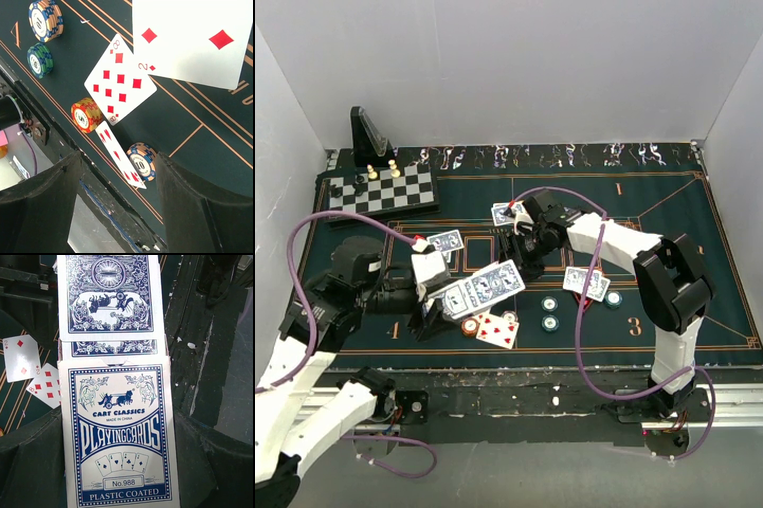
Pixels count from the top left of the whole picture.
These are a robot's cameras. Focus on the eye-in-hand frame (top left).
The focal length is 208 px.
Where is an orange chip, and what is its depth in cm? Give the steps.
Location: (86, 114)
Opposite edges: (76, 101), (95, 128)
Span in pixels = sqrt((95 - 76)**2 + (128 - 101)**2) = 33 px
True span ~ 3.9 cm
Depth = focal length * true span / span in pixels = 208 * 3.9 / 33 = 24.6 cm
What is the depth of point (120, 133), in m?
0.249
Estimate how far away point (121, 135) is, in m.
0.248
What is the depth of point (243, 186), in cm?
16.8
